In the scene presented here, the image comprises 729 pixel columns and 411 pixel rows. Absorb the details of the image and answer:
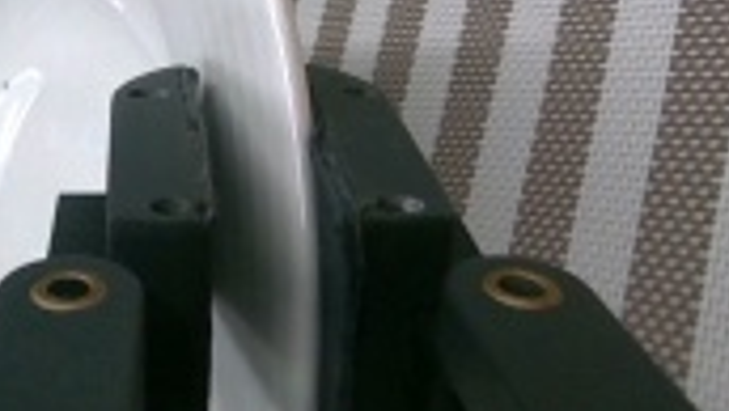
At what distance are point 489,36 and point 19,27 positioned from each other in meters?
0.10

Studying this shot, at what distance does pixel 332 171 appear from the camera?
0.08m

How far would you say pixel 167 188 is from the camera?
3.04 inches

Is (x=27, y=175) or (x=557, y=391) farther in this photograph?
(x=27, y=175)

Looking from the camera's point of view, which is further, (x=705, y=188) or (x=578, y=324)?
(x=705, y=188)

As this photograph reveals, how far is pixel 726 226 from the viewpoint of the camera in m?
0.15

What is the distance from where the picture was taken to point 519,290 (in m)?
0.08

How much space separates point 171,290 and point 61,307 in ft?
0.04

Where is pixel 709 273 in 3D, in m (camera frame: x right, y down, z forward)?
(0.049, 0.009, 0.150)

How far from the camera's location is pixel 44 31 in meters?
0.18

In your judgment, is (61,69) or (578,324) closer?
(578,324)

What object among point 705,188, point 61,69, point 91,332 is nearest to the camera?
point 91,332

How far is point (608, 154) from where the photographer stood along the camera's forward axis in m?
0.17

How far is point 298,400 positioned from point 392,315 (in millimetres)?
11

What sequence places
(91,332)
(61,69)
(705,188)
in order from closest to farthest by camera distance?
1. (91,332)
2. (705,188)
3. (61,69)

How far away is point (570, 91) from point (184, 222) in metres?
0.12

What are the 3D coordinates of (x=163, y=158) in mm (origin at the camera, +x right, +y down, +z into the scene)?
(-18, -4, 81)

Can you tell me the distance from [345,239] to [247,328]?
0.02 m

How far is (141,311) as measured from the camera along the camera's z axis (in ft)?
0.22

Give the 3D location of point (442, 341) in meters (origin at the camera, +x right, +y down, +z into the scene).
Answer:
(0.005, 0.010, 0.074)

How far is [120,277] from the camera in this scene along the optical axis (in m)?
0.07

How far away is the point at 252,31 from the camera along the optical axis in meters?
0.09

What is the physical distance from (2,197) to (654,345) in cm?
13.0
